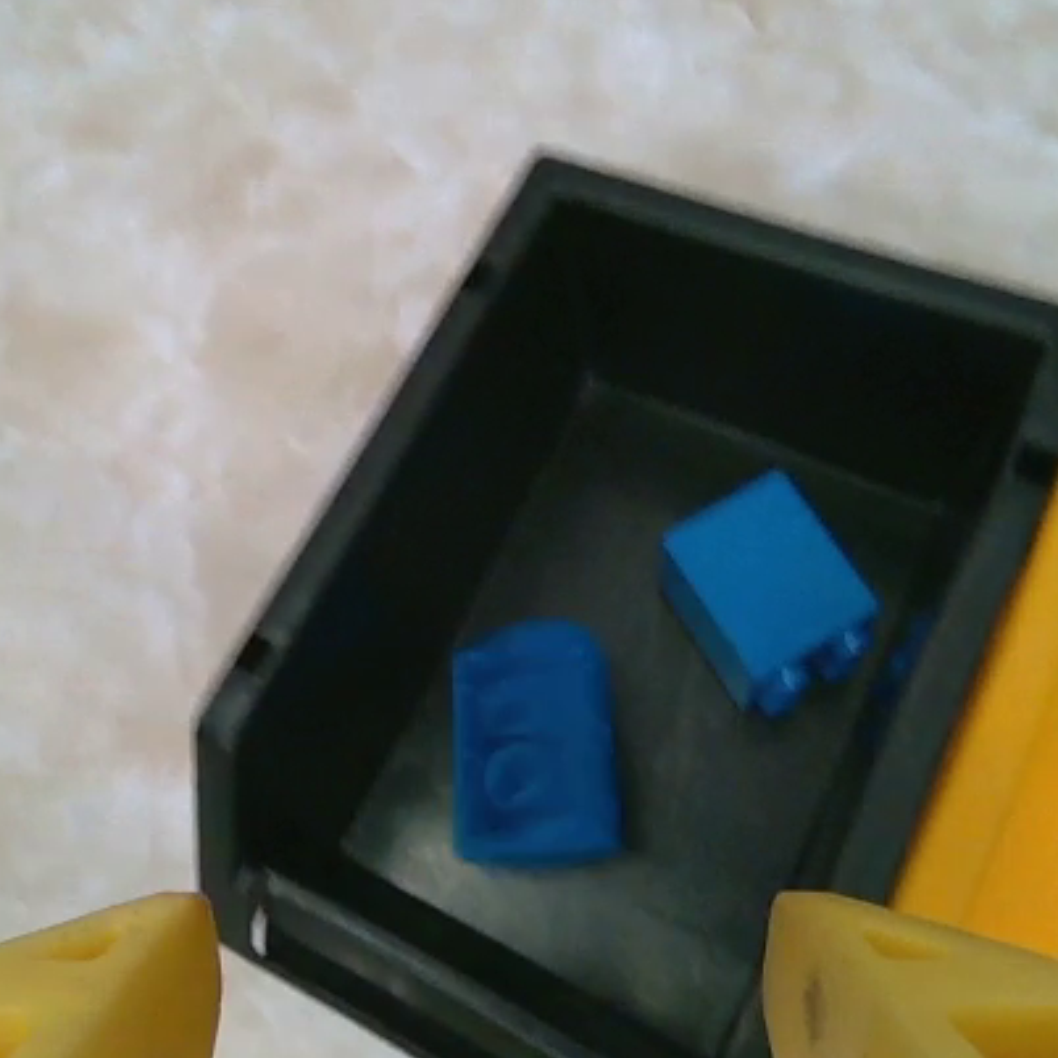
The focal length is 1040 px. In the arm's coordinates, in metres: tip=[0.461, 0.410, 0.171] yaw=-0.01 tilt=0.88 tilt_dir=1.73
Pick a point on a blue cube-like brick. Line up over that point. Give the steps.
Blue cube-like brick: at (761, 582)
Going straight down, the gripper lands at: (622, 979)
Error right in the picture: about 0.037 m
Error up in the picture: about 0.079 m
Picture right, in the arm's axes = (cos(yaw), sin(yaw)) = (cos(-0.01), sin(-0.01)) = (1.000, -0.010)
Picture up, in the arm's axes = (-sin(yaw), cos(yaw)) = (0.010, 1.000)
Move = error right * picture right + error up * picture up = 0.037 * (1.000, -0.010) + 0.079 * (0.010, 1.000) = (0.038, 0.079) m
Target = tip + move = (0.461, 0.410) + (0.038, 0.079) = (0.499, 0.489) m
Length of the move = sqrt(0.038^2 + 0.079^2) = 0.088 m
Lined up before moving (within 0.02 m)? 0.088 >= 0.02, so no
